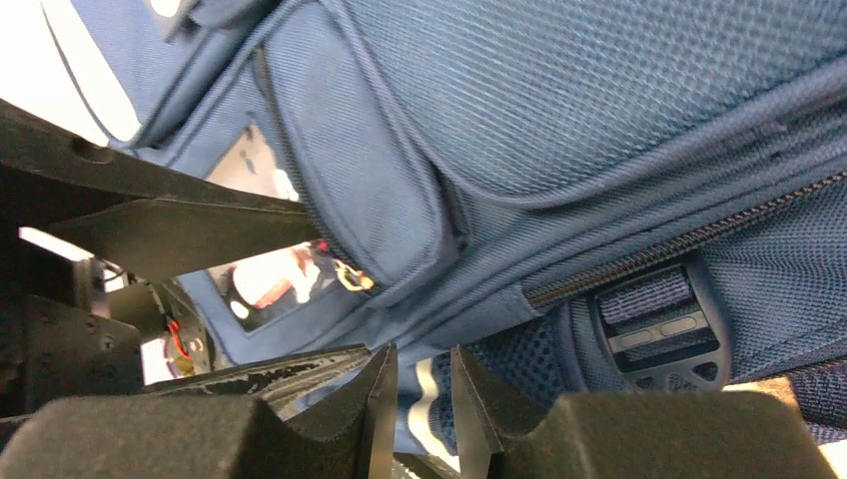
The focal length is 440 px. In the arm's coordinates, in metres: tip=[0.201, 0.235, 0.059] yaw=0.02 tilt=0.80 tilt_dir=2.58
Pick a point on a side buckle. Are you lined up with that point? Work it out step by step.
Side buckle: pixel (659, 324)
Going straight down, the gripper lands at: (437, 342)
Error right in the image ≈ 0.067 m
Error up in the image ≈ 0.029 m
Image right, in the arm's axes = (cos(yaw), sin(yaw)) = (cos(0.02), sin(0.02)) = (1.000, 0.020)
Image up, in the arm's axes = (-sin(yaw), cos(yaw)) = (-0.020, 1.000)
Move = error right · image right + error up · image up = 0.067 · (1.000, 0.020) + 0.029 · (-0.020, 1.000) = (0.066, 0.030) m
Target = tip + move = (0.201, 0.235) + (0.066, 0.030) = (0.267, 0.265) m
Distance to move = √(0.066² + 0.030²) = 0.072 m
Lined up (within 0.02 m)? 0.072 ≥ 0.02, so no
